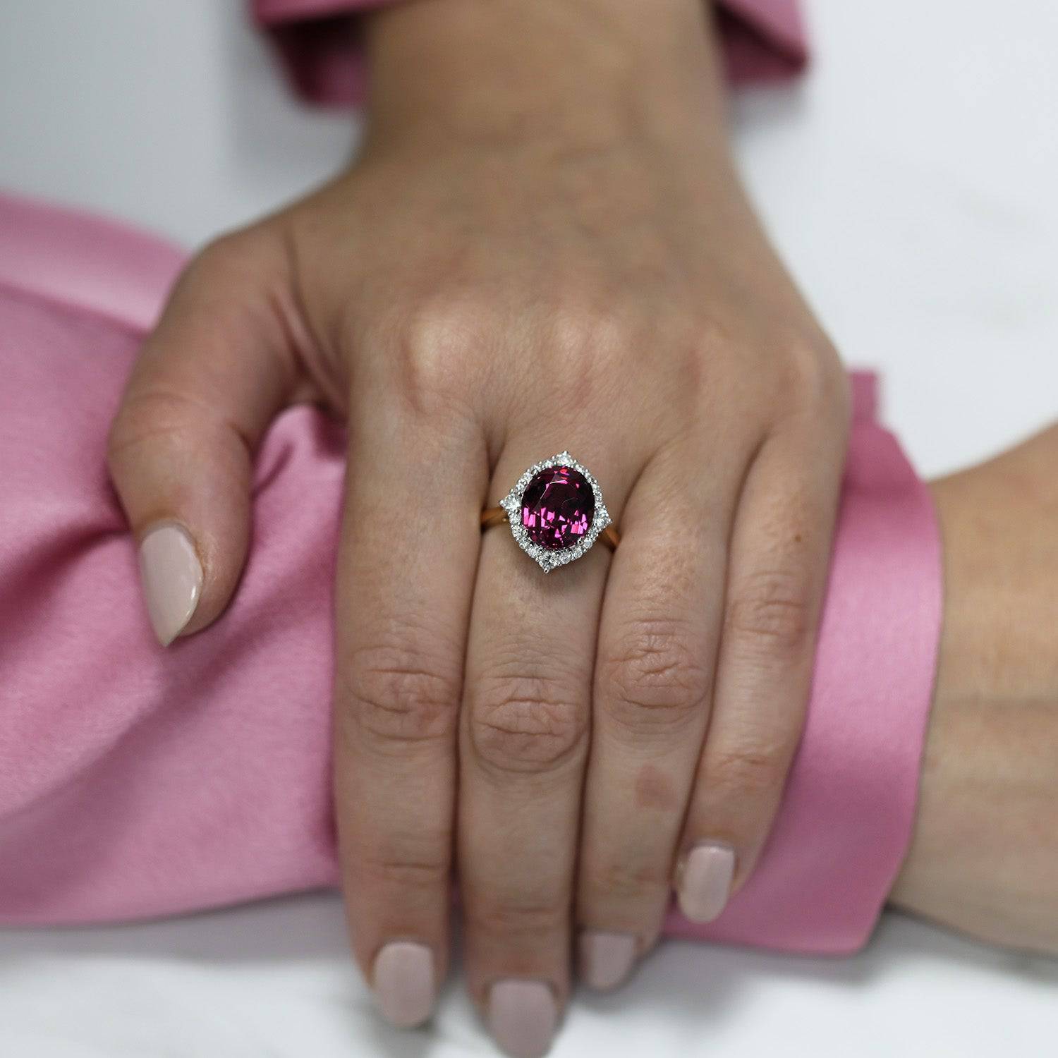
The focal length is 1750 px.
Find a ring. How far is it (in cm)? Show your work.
Position in the image: (554, 512)
Endpoints: (486, 508), (609, 518)
Span in pixels = sqrt((609 - 486)^2 + (518 - 508)^2) = 123 px
Physical span: about 1.8 cm
Depth = focal length * physical span / span in pixels = 1750 * 1.8 / 123 = 25.6 cm
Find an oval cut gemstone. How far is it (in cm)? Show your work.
Position in the image: (558, 508)
Endpoints: (549, 550), (565, 467)
Span in pixels = sqrt((565 - 549)^2 + (550 - 467)^2) = 85 px
Physical span: about 1.2 cm
Depth = focal length * physical span / span in pixels = 1750 * 1.2 / 85 = 24.7 cm
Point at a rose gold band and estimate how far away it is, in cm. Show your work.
Position in the image: (501, 518)
Endpoints: (482, 515), (620, 539)
Span in pixels = sqrt((620 - 482)^2 + (539 - 515)^2) = 140 px
Physical span: about 2.1 cm
Depth = focal length * physical span / span in pixels = 1750 * 2.1 / 140 = 26.2 cm
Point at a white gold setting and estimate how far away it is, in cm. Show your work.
Position in the image: (523, 534)
Endpoints: (554, 456), (554, 568)
Span in pixels = 568 - 456 = 112 px
Physical span: about 1.6 cm
Depth = focal length * physical span / span in pixels = 1750 * 1.6 / 112 = 25.0 cm
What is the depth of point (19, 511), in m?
0.263
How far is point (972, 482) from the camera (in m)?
0.293
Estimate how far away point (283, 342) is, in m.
0.288
